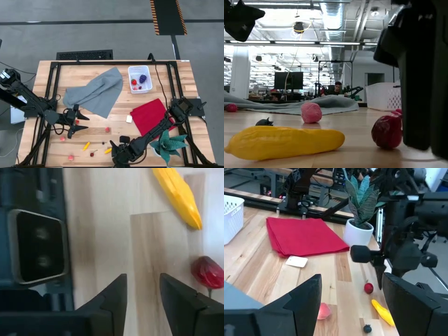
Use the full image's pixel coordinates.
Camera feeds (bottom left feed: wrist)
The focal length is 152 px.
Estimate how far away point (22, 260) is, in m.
0.082
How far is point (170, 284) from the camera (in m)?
0.085
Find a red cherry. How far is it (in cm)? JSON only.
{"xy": [209, 272], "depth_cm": 10.3}
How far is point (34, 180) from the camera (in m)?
0.108
